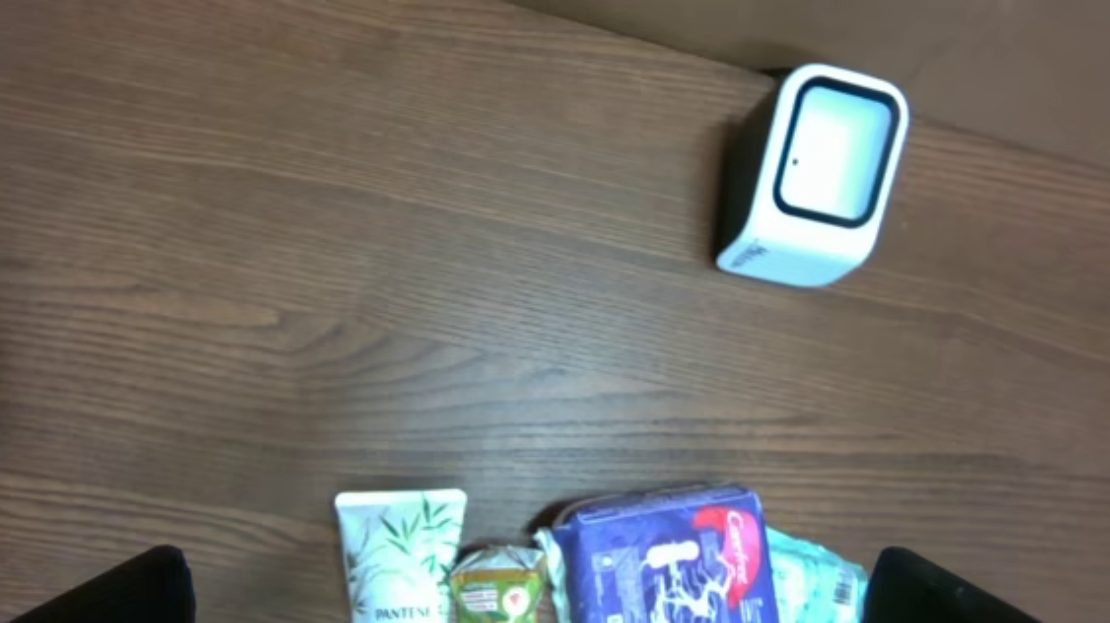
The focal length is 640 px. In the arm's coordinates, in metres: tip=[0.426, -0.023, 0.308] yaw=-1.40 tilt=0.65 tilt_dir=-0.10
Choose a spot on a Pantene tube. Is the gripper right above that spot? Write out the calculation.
Pantene tube: pixel (399, 525)
Where the gripper would land: (415, 491)
Offset right in the image: about -0.009 m
Offset up in the image: about -0.020 m
Image right, in the arm's axes = (cos(yaw), sin(yaw)) = (cos(-1.40), sin(-1.40)) = (0.170, -0.985)
Image up, in the arm's axes = (-sin(yaw), cos(yaw)) = (0.985, 0.170)
Move = offset right * image right + offset up * image up = -0.009 * (0.170, -0.985) + (-0.020) * (0.985, 0.170) = (-0.021, 0.005) m
New position = tip + move = (0.426, -0.023) + (-0.021, 0.005) = (0.405, -0.018) m
Length of the move = sqrt((-0.021)^2 + 0.005^2) = 0.022 m
Lined up (within 0.02 m)? 0.022 >= 0.02, so no
